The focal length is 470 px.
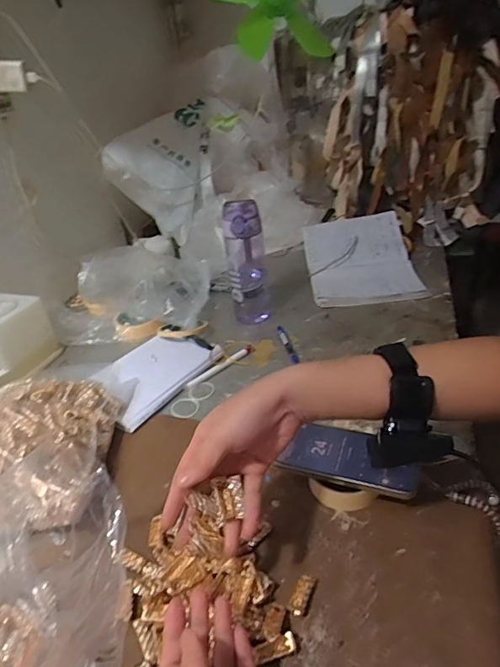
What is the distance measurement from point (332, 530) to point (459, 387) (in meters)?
0.20

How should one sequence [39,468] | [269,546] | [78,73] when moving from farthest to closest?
[78,73]
[39,468]
[269,546]

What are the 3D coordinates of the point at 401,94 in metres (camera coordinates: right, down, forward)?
(0.325, -0.513, 1.019)

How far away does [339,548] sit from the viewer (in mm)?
469

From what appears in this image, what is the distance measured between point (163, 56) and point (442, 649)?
1475mm

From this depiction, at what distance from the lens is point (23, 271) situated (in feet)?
2.95

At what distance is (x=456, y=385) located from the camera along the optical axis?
40.5 centimetres

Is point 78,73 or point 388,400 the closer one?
point 388,400

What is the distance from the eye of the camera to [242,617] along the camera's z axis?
1.327 ft

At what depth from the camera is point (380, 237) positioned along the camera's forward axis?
3.408 ft

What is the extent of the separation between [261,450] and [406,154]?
912mm

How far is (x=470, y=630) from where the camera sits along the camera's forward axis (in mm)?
397

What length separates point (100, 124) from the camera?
4.668 feet

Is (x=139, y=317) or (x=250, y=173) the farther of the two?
(x=250, y=173)

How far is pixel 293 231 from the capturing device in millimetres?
1135

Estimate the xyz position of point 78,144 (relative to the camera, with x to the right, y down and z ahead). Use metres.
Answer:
(-0.363, -0.401, 1.006)

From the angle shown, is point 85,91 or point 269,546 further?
point 85,91

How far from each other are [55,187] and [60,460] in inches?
27.35

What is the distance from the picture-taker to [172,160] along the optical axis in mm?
1141

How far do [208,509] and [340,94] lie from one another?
1052 mm

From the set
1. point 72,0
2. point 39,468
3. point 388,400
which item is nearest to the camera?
point 388,400

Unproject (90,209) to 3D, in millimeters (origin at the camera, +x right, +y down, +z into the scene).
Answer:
(-369, -287, 1098)

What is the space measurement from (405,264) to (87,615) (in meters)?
0.84
